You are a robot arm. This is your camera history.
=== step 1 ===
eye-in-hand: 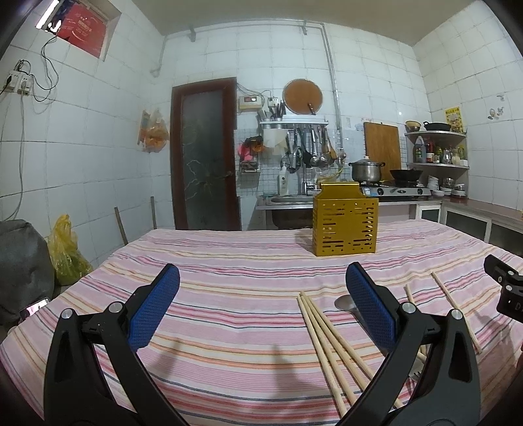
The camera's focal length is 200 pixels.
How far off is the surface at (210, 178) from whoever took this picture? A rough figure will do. 6 feet
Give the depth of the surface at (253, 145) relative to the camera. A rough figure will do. 5 feet
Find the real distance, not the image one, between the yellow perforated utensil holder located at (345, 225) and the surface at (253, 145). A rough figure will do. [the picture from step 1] 4 feet
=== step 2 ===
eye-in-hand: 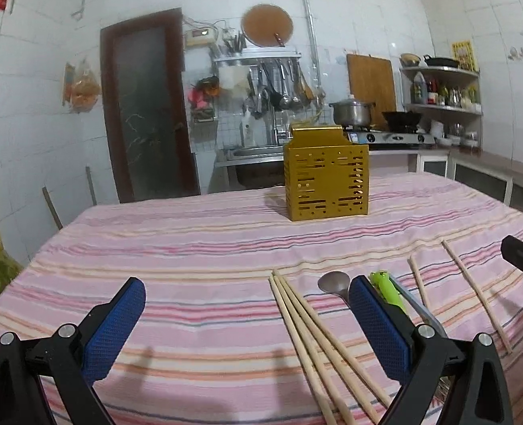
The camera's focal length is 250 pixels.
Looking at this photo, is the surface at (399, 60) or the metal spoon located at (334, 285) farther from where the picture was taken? the surface at (399, 60)
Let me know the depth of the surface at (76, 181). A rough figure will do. 5 feet
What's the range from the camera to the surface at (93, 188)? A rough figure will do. 5 feet
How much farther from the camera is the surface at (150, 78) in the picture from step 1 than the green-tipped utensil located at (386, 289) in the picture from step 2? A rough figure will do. 4 feet
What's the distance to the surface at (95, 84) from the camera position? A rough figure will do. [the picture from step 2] 4 feet
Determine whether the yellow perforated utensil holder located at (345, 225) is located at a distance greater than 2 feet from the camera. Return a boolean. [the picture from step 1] false
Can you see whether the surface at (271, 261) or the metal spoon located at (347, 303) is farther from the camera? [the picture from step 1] the surface at (271, 261)
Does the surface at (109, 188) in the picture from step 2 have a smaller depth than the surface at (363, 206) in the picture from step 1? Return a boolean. false
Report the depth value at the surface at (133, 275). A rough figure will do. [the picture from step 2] 1 foot
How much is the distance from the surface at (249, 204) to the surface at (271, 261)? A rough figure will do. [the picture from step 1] 5 feet
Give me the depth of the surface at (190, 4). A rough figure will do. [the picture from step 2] 4 feet
